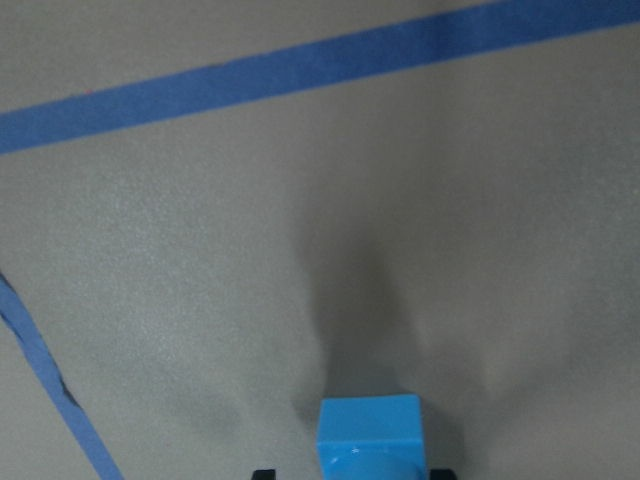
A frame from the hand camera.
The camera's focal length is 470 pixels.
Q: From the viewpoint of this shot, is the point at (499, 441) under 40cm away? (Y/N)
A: Y
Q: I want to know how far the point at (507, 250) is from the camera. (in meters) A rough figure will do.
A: It's roughly 0.13m from the lens.
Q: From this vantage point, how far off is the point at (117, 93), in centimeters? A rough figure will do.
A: About 12cm from the camera.
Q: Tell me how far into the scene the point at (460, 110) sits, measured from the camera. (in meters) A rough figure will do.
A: That's 0.12m.
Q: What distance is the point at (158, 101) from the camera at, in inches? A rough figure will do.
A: Somewhere near 5in.
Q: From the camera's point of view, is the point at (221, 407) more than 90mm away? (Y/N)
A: Y
